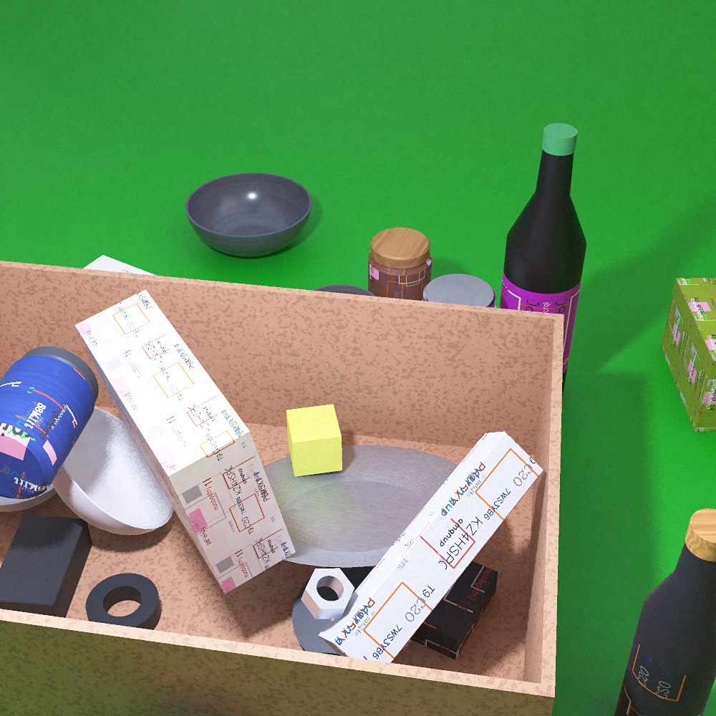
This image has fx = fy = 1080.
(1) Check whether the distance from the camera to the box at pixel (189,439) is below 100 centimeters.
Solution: Yes
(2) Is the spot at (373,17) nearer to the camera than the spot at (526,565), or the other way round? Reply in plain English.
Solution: Pretty sure it's the spot at (526,565).
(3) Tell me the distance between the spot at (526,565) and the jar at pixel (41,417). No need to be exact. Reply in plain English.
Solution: About 43 centimeters.
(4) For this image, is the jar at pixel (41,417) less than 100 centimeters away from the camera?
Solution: Yes
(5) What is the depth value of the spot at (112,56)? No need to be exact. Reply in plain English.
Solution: Around 183 centimeters.
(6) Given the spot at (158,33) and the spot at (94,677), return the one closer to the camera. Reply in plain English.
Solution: The spot at (94,677) is nearer the lens.
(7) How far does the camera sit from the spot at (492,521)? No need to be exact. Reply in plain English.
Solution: Its depth is about 81 centimeters.
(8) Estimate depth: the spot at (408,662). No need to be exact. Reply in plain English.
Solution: About 87 centimeters.
